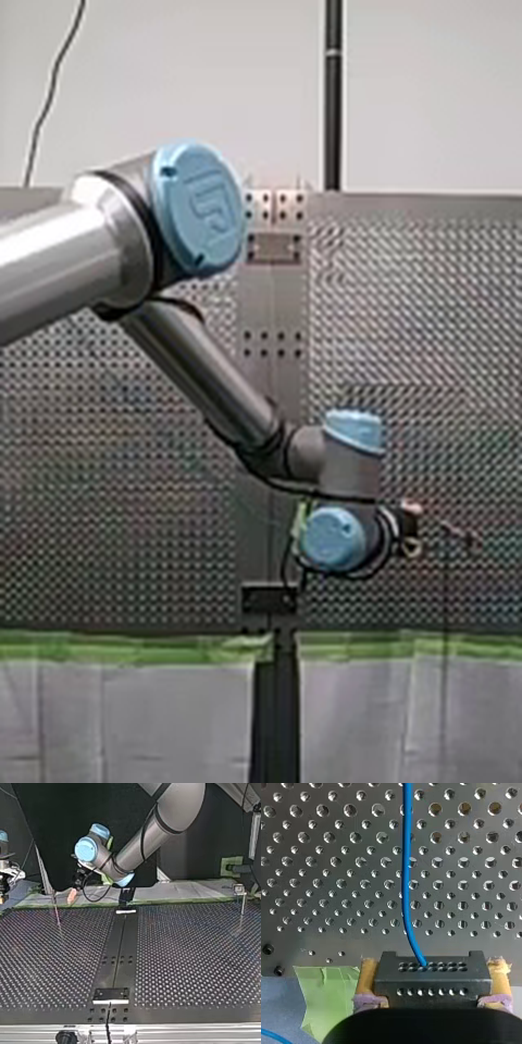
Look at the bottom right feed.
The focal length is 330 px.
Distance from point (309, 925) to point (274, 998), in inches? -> 6.2 inches
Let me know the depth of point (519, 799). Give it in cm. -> 20.9 centimetres
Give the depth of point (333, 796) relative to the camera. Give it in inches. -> 9.2 inches
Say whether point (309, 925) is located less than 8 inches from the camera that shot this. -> no
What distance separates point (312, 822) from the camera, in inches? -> 9.9 inches
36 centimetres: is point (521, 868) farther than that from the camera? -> no
